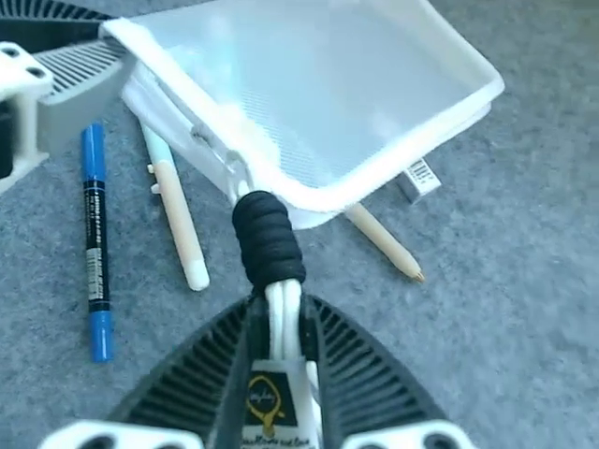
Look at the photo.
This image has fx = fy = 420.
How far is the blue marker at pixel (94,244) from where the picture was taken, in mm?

228 mm

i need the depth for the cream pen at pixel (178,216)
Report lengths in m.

0.238 m

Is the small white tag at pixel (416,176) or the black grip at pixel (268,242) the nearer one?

The black grip

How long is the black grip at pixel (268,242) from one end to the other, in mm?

30 mm

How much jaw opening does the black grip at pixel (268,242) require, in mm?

17 mm

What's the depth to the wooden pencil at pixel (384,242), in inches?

9.6 in

